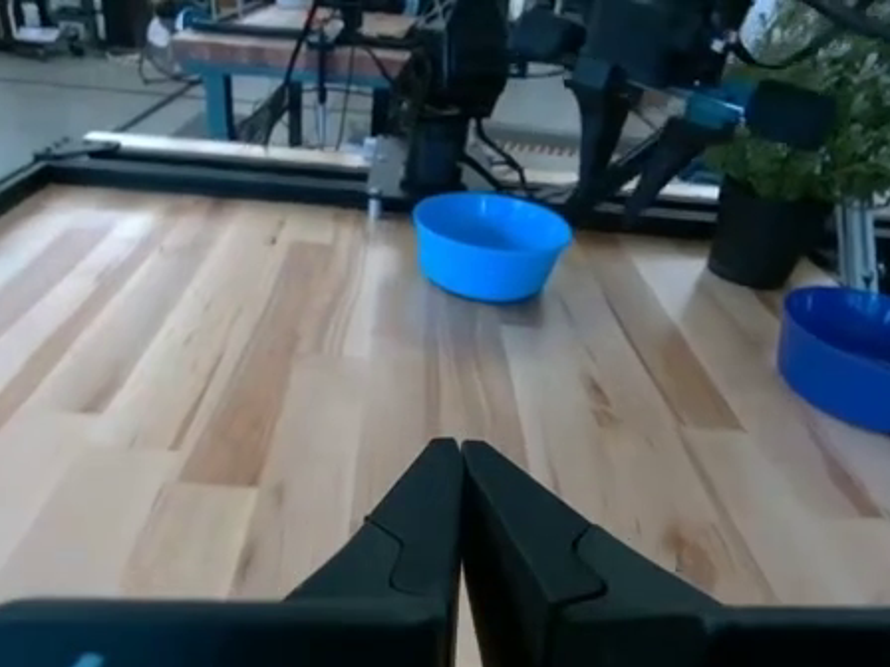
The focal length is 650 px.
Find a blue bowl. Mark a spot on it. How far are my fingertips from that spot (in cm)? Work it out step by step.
Where the fingertips would meet: pixel (469, 476), depth ≈ 11.0 cm
Blue bowl: pixel (473, 221), depth ≈ 54.9 cm
Forward = object depth - fingertip depth = 54.9 - 11.0 = 43.9 cm
Right of the fingertips ≈ 4.4 cm
Down from the fingertips ≈ -14.1 cm
Straight-line distance = √(forward² + right² + down²) = √(43.9² + 4.4² + (-14.1)²) = 46.3 cm
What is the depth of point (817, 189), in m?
0.47
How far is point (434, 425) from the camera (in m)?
0.36
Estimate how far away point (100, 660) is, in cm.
3.5
